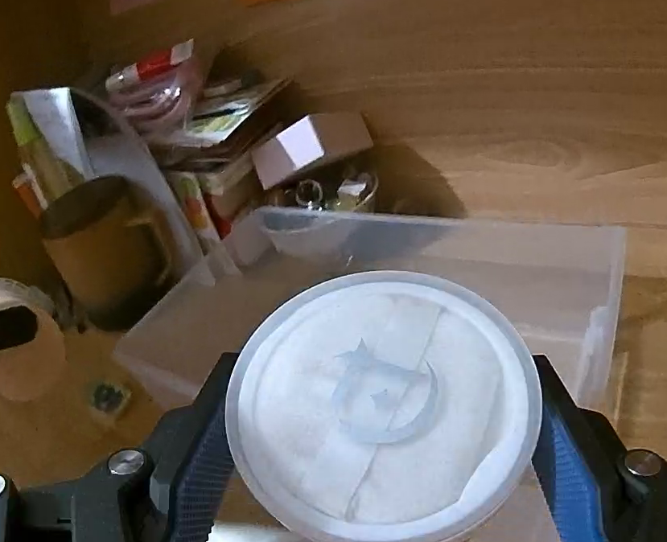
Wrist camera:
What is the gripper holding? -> It appears to be holding a round container with a translucent lid.
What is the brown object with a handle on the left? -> It is a mug.
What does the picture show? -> A gripper with black and blue fingers is at a round, whitish container in front of a clear plastic bin, with a mug and assorted clutter on a wooden surface behind.
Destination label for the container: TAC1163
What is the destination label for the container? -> The destination label is TAC1163.
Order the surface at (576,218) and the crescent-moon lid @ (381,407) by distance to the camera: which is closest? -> the crescent-moon lid @ (381,407)
